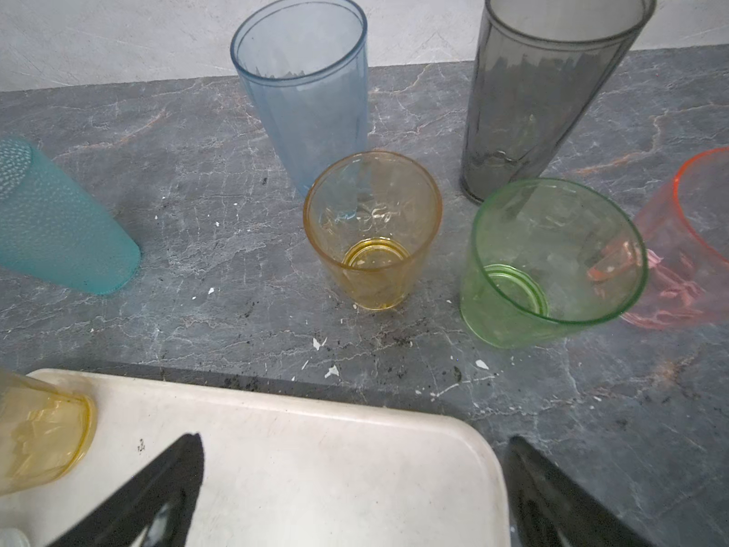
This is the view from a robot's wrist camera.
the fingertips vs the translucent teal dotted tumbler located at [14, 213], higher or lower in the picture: lower
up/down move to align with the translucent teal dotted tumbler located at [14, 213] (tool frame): up: 1.3 inches
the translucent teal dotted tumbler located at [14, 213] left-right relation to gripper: left
